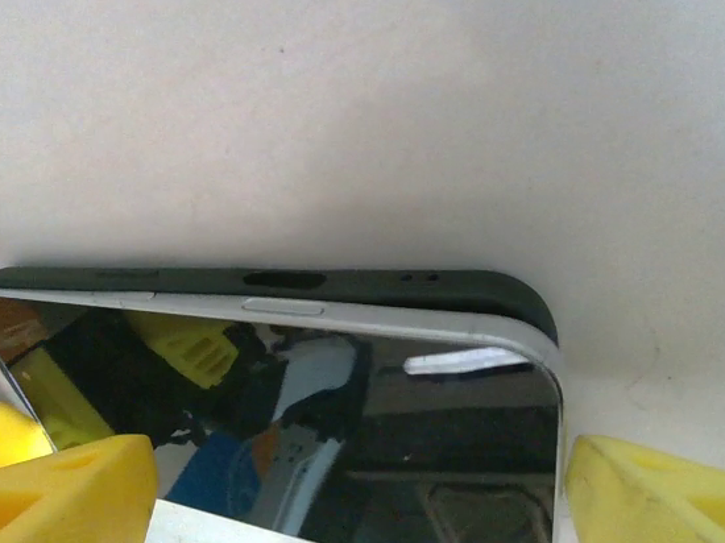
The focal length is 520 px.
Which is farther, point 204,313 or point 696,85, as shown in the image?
point 204,313

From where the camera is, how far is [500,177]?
0.292ft

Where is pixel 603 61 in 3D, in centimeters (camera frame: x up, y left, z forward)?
(3.1, -3.5, 7.6)

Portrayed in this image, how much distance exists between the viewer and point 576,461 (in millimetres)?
91

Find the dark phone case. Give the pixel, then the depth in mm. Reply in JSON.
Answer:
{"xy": [278, 278], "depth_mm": 109}

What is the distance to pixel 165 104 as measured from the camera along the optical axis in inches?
4.00

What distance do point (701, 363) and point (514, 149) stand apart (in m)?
0.053

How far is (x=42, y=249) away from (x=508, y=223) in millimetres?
117

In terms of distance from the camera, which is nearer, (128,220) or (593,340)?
(593,340)

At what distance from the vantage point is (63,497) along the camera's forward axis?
0.068m

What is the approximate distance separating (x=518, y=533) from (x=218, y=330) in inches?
2.95

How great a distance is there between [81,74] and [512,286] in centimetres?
9.5

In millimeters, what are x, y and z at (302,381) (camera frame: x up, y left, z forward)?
(-22, 12, 105)

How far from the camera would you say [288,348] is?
101mm

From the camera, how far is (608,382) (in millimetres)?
102

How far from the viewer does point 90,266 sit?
0.131m

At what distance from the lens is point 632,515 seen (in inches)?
2.91

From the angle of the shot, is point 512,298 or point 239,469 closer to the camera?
point 512,298
